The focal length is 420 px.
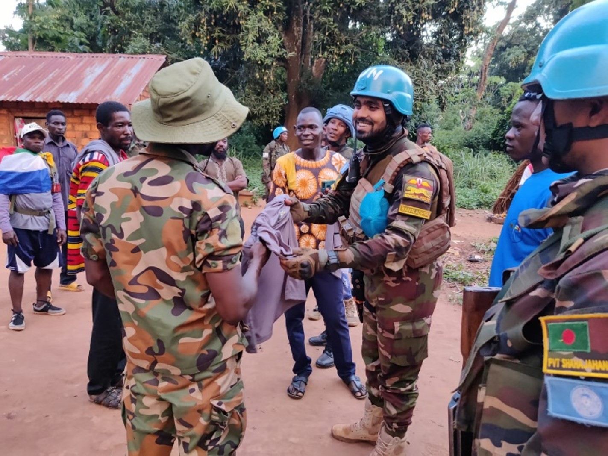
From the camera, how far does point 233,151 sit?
1521 centimetres

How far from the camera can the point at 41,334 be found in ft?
14.1

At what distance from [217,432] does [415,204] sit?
137 cm

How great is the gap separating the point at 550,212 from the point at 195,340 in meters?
1.24

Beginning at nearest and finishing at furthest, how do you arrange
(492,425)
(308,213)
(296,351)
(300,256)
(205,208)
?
1. (492,425)
2. (205,208)
3. (300,256)
4. (308,213)
5. (296,351)

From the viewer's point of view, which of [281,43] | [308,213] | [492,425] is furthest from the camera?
[281,43]

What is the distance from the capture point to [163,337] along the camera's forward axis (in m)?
1.55

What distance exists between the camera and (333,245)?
3857mm

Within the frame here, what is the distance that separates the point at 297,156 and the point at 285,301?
180 centimetres

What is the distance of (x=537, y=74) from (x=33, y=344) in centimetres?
468

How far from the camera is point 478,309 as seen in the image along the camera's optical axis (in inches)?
56.9

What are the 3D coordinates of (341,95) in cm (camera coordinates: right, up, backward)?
(135, 482, -1523)

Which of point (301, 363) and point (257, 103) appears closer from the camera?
point (301, 363)

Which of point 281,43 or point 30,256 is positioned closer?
point 30,256

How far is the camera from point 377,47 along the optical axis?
47.4 feet

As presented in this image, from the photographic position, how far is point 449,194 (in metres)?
2.40

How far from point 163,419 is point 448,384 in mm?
2712

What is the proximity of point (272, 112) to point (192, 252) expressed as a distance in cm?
1284

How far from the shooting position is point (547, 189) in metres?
2.24

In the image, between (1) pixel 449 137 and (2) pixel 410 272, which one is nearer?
(2) pixel 410 272

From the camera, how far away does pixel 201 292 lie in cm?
155

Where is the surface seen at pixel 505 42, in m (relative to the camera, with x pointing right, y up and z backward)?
(12.28, 11.29, -25.56)

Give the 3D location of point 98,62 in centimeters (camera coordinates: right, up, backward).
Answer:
(-529, 425, -1077)
